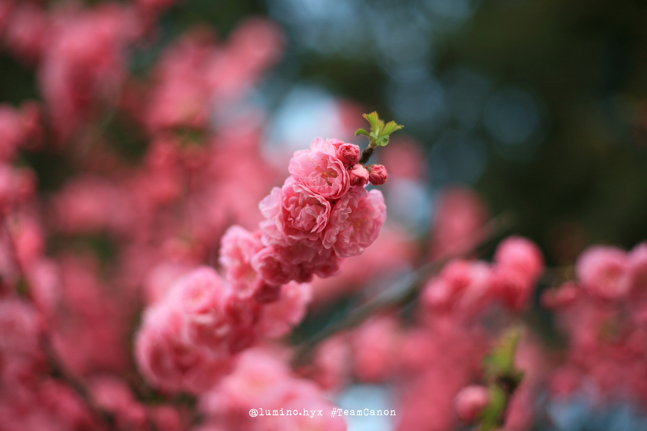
Judging from the image, how far is the blurred branch @ <401, 289> from the red-pink bud @ <471, 402>? Answer: 7.2 centimeters.
How wide is the pink flower in focus @ <293, 215> from the gripper's point of view? Answer: 2.2 centimeters.
Do you know how wide the red-pink bud @ <471, 402> is? Answer: 1.3 centimeters.
Is the pink flower cluster @ <208, 329> nearer the camera than the blurred branch @ <401, 289>, or is it the reverse? Answer: The pink flower cluster.
Please identify which of the green sprout on branch @ <376, 134> and the red-pink bud @ <471, 402> is nearest the camera. Answer: The green sprout on branch.
